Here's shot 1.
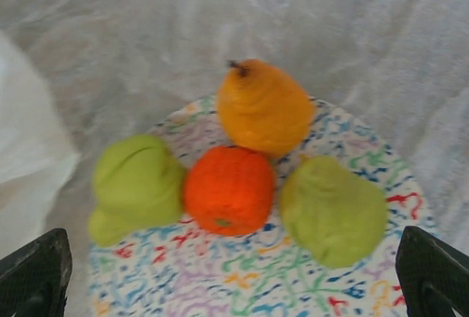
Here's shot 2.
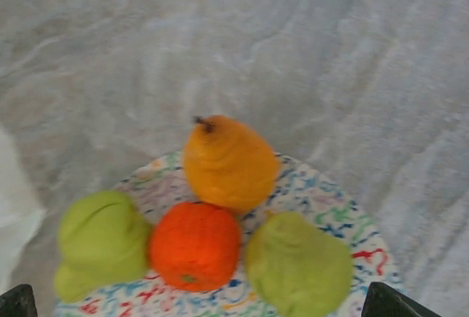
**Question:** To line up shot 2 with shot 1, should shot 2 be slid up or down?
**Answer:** up

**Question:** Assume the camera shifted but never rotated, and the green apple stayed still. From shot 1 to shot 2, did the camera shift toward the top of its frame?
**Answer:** yes

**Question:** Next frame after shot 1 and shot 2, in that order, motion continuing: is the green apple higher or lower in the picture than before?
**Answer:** lower

